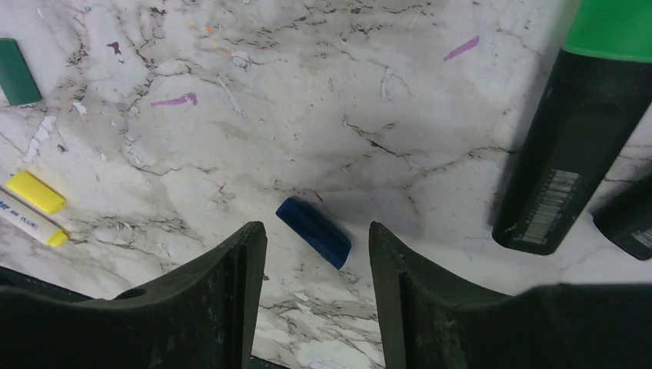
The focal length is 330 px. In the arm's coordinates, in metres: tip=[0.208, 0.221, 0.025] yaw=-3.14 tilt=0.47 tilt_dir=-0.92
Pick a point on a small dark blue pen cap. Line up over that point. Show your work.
Small dark blue pen cap: pixel (313, 227)
Going straight down, the gripper lands at: (323, 215)
Error right in the picture: about -0.004 m
Error up in the picture: about -0.005 m
Picture right, in the arm's axes = (cos(yaw), sin(yaw)) = (cos(-3.14), sin(-3.14)) = (-1.000, -0.002)
Picture up, in the arm's axes = (-sin(yaw), cos(yaw)) = (0.002, -1.000)
Move = error right * picture right + error up * picture up = -0.004 * (-1.000, -0.002) + (-0.005) * (0.002, -1.000) = (0.004, 0.005) m
Target = tip + move = (0.208, 0.221) + (0.004, 0.005) = (0.212, 0.226) m
Length of the move = sqrt(0.004^2 + 0.005^2) = 0.006 m
Lined up before the move (within 0.02 m)? 0.006 < 0.02, so yes
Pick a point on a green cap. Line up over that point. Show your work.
Green cap: pixel (610, 34)
Going straight down, the gripper lands at: (323, 215)
Error right in the picture: about 0.084 m
Error up in the picture: about 0.080 m
Picture right, in the arm's axes = (cos(yaw), sin(yaw)) = (cos(-3.14), sin(-3.14)) = (-1.000, -0.002)
Picture up, in the arm's axes = (-sin(yaw), cos(yaw)) = (0.002, -1.000)
Move = error right * picture right + error up * picture up = 0.084 * (-1.000, -0.002) + 0.080 * (0.002, -1.000) = (-0.084, -0.080) m
Target = tip + move = (0.208, 0.221) + (-0.084, -0.080) = (0.124, 0.141) m
Length of the move = sqrt((-0.084)^2 + (-0.080)^2) = 0.116 m
Lined up before the move (within 0.02 m)? 0.116 >= 0.02, so no
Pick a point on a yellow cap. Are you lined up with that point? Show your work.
Yellow cap: pixel (23, 184)
Going straight down, the gripper lands at: (323, 215)
Error right in the picture: about -0.196 m
Error up in the picture: about -0.009 m (as if seen from straight overhead; perspective puts the point's pixel above the landing spot)
Picture right, in the arm's axes = (cos(yaw), sin(yaw)) = (cos(-3.14), sin(-3.14)) = (-1.000, -0.002)
Picture up, in the arm's axes = (-sin(yaw), cos(yaw)) = (0.002, -1.000)
Move = error right * picture right + error up * picture up = -0.196 * (-1.000, -0.002) + (-0.009) * (0.002, -1.000) = (0.196, 0.009) m
Target = tip + move = (0.208, 0.221) + (0.196, 0.009) = (0.404, 0.230) m
Length of the move = sqrt(0.196^2 + 0.009^2) = 0.196 m
Lined up (within 0.02 m)? 0.196 >= 0.02, so no
